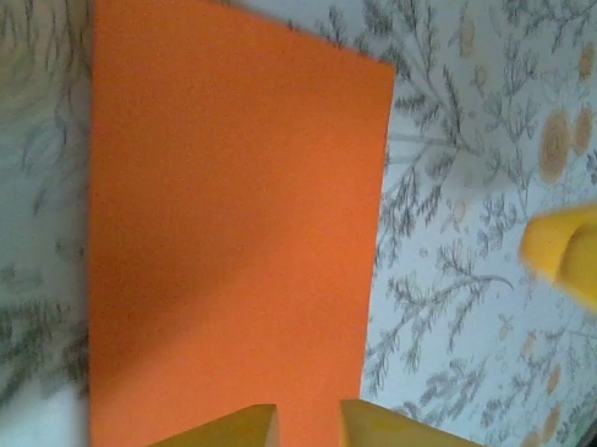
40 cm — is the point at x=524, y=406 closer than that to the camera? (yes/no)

Yes

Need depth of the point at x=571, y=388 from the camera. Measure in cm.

34.9 cm

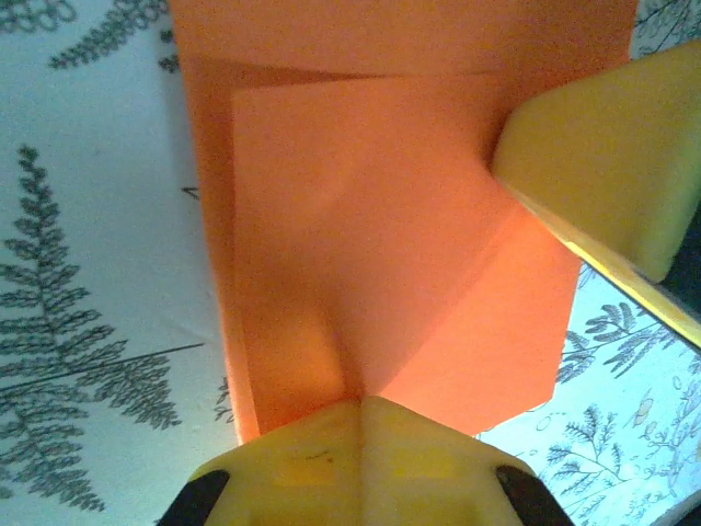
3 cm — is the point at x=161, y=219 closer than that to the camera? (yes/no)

No

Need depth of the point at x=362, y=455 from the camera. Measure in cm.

6.7 cm

